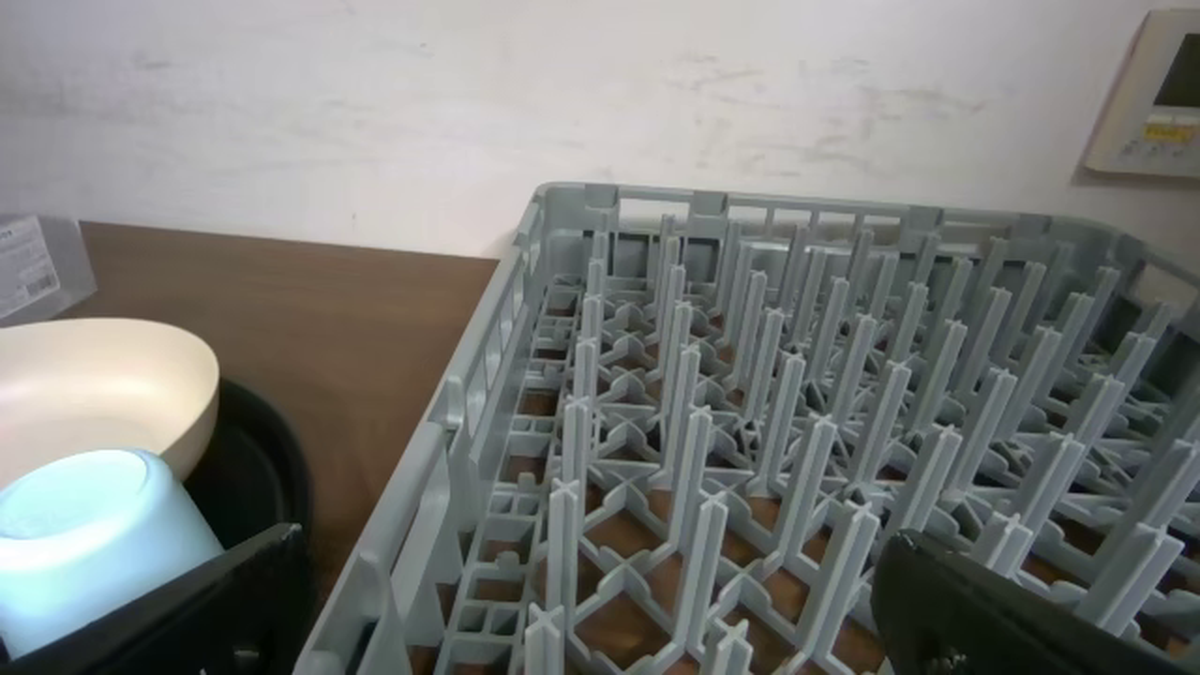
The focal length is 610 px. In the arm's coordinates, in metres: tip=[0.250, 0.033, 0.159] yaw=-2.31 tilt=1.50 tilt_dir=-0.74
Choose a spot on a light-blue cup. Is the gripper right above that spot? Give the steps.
Light-blue cup: at (94, 535)
Spot straight below the gripper: below the picture
Offset right in the picture ≈ -0.163 m
Offset up in the picture ≈ 0.077 m
Picture right, in the arm's axes = (cos(yaw), sin(yaw)) = (cos(-2.31), sin(-2.31)) = (-0.674, -0.739)
Picture up, in the arm's axes = (-sin(yaw), cos(yaw)) = (0.739, -0.674)
Move = offset right × picture right + offset up × picture up = -0.163 × (-0.674, -0.739) + 0.077 × (0.739, -0.674) = (0.167, 0.069) m
New position = tip + move = (0.250, 0.033) + (0.167, 0.069) = (0.417, 0.102) m
Length of the move = √(0.167² + 0.069²) = 0.181 m
Lined up (within 0.02 m)? 0.181 ≥ 0.02, so no
